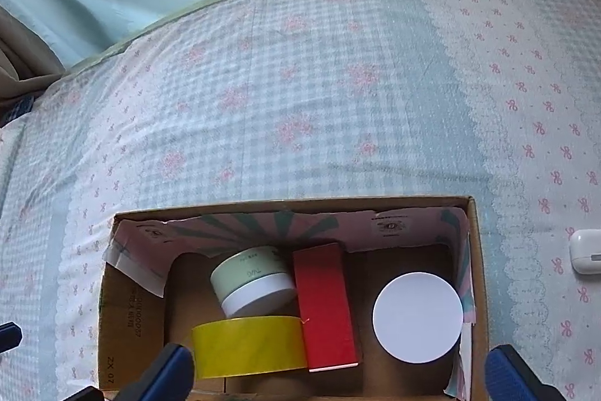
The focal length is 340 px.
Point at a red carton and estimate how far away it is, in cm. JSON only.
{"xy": [326, 307], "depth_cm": 28.1}
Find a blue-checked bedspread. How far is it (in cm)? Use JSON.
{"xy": [336, 102], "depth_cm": 37.3}
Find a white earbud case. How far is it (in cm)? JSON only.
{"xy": [594, 250], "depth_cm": 26.1}
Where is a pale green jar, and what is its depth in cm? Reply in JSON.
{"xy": [252, 281], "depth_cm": 27.1}
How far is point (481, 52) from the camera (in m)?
0.354
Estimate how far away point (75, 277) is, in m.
0.401
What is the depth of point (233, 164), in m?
0.381
